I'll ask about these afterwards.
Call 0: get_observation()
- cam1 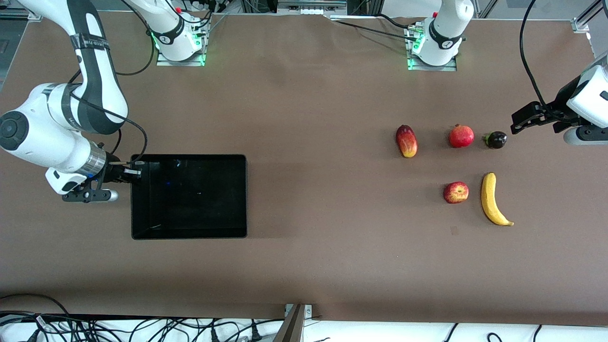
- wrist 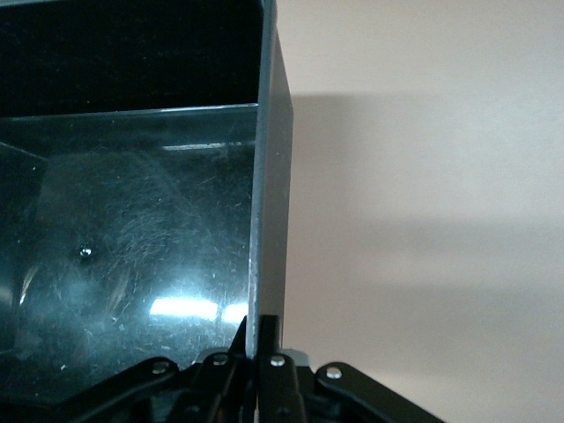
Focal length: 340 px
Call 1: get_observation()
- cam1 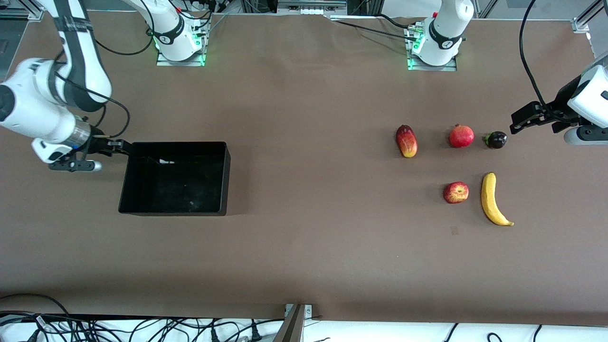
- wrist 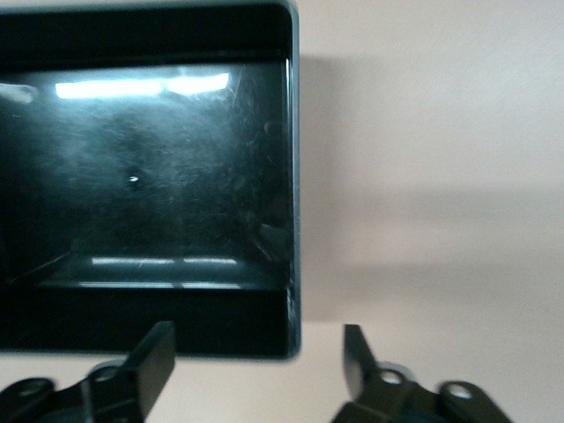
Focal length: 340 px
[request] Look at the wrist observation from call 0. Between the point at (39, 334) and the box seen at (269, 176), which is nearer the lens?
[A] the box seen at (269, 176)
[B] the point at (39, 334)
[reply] A
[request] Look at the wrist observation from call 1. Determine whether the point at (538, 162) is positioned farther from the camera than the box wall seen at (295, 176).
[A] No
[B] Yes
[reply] B
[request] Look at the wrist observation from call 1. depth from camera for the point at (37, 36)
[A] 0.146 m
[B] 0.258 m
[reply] B
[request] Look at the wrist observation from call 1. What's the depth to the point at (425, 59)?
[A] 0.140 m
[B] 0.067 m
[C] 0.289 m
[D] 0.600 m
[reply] C
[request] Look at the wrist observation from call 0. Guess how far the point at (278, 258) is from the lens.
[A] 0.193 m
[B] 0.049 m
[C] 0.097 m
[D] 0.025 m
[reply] A
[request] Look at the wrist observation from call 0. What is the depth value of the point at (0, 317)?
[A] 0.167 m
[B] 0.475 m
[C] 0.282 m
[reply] C
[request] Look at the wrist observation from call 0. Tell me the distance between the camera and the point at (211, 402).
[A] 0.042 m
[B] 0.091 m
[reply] B
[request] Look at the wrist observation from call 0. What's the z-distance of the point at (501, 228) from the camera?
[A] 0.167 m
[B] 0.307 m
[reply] B
